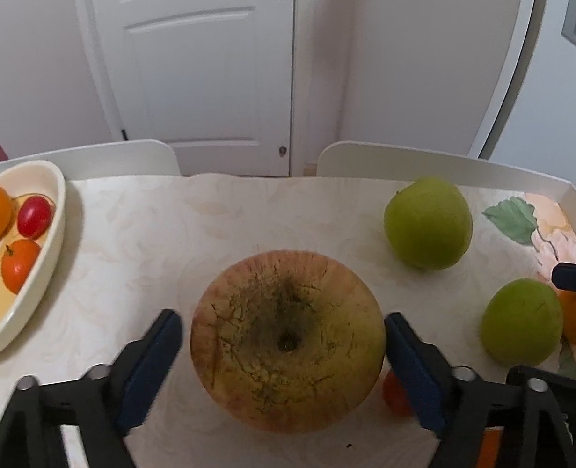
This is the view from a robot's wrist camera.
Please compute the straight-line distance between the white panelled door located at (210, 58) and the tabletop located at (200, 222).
approximately 94.6 cm

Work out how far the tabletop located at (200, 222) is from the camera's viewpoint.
approximately 18.1 cm

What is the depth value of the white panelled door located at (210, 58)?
approximately 86.3 cm

